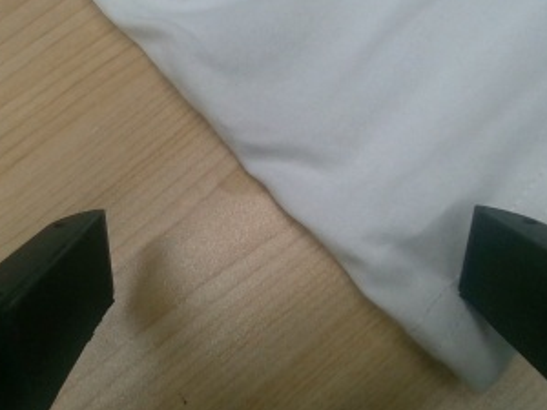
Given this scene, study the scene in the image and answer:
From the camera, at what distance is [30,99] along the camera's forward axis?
0.12 m

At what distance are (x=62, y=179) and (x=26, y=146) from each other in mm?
18

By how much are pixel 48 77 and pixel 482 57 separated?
0.14 metres

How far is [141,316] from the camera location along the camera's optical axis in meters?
0.10

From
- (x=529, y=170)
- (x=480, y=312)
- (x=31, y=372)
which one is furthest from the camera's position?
(x=529, y=170)

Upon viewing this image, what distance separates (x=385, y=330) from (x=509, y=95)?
3.01 inches

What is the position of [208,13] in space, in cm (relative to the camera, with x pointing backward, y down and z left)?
(-13.1, -6.4, 2.2)

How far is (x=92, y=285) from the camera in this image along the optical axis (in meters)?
0.08

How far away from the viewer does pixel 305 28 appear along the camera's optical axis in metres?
0.13

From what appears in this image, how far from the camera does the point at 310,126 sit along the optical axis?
4.60 inches

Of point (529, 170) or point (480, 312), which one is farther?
point (529, 170)

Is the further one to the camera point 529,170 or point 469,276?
point 529,170

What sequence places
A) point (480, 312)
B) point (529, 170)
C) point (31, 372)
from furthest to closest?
point (529, 170) → point (480, 312) → point (31, 372)

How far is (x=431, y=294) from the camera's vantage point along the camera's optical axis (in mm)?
93

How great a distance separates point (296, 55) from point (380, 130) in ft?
0.12

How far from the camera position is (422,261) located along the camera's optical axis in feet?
0.32

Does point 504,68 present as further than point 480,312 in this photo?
Yes

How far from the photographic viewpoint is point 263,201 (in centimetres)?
11.3

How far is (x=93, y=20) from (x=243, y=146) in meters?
0.07

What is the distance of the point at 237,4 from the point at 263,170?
61 millimetres

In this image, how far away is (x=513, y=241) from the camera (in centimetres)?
7.7

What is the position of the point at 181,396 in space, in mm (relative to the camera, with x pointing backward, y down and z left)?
(-99, 49, 24)

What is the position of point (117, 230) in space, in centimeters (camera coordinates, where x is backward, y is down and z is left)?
(-11.2, 0.7, 4.5)
